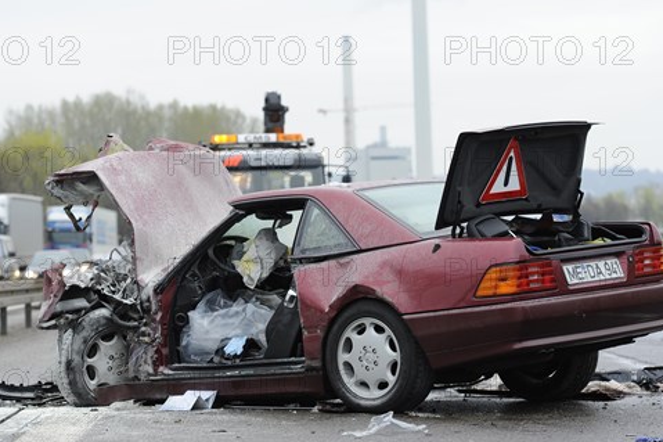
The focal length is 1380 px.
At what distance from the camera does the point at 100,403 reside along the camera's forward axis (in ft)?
30.6

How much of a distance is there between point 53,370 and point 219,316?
14.2 ft

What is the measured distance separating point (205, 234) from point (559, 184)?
7.81 feet

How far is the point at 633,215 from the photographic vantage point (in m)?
71.3

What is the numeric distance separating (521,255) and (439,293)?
0.50 meters

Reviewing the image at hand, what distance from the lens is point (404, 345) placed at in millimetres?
7749

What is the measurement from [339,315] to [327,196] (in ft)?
2.71

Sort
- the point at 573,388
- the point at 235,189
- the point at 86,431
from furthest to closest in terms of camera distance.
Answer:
1. the point at 235,189
2. the point at 573,388
3. the point at 86,431

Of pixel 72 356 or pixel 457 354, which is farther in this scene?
pixel 72 356

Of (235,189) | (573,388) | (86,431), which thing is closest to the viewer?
(86,431)

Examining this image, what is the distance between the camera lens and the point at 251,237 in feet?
32.0

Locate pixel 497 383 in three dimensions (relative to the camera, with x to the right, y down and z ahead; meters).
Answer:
(1.21, 1.18, 10.09)

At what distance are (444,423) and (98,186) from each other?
365 cm

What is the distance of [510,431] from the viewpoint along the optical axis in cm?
744

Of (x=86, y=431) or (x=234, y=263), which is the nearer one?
(x=86, y=431)

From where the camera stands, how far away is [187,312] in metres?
9.39

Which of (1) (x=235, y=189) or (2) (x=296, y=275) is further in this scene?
(1) (x=235, y=189)

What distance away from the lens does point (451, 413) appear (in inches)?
327

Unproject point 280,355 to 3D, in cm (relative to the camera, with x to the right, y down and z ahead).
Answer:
(-32, 84, 860)

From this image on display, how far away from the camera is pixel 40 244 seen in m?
55.9

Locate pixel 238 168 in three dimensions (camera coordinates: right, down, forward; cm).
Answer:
(-127, -72, 1892)

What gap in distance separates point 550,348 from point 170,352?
276cm

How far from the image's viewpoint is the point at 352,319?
7.99 meters
